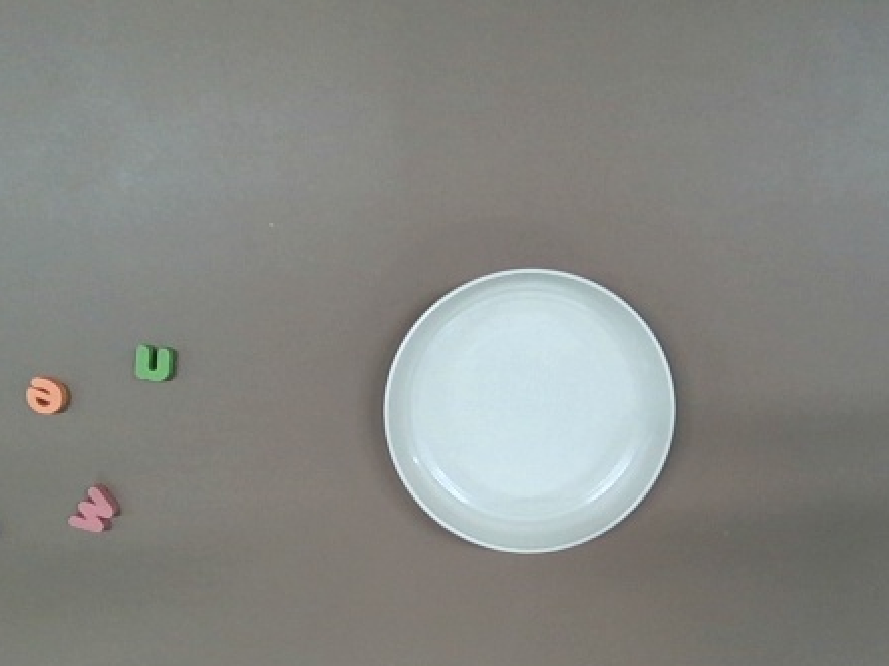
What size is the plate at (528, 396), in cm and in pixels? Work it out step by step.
Real span ≈ 19.8 cm
Edge pixels: (427, 512), (630, 309)
Span in pixels = √((630 - 427)² + (512 - 309)²) = 287 px
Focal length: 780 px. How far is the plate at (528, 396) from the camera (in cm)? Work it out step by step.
Distance = focal length · real span / span in pixels = 780 · 19.8 / 287 = 53.8 cm
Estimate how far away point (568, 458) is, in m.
0.56
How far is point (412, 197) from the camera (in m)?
0.52
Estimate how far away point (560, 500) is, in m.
0.56
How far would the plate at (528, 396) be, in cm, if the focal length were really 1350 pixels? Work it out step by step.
Distance = focal length · real span / span in pixels = 1350 · 19.8 / 287 = 93.1 cm
